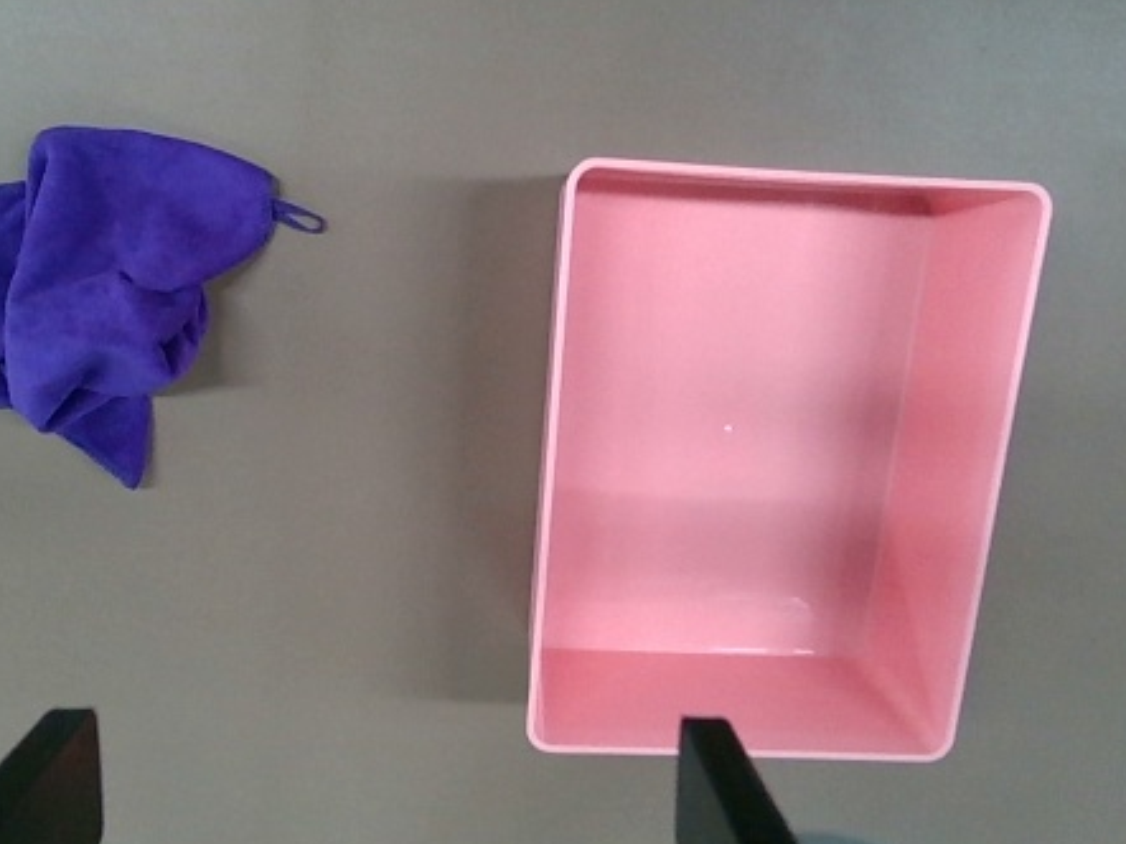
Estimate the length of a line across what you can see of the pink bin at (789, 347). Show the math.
Actual size ≈ 25.0 cm
Edge pixels: (546, 450), (1000, 482)
Size in pixels = sqrt((1000 - 546)^2 + (482 - 450)^2) = 455 px
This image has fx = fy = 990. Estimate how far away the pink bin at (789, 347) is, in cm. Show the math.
Distance from the camera = focal length * actual size / size in pixels = 990 * 25.0 / 455 = 54.4 cm
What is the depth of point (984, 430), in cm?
52.7
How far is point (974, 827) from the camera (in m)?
0.678
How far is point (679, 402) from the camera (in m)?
0.601
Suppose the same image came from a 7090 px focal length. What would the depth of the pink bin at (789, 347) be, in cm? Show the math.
Distance from the camera = focal length * actual size / size in pixels = 7090 * 25.0 / 455 = 389.6 cm
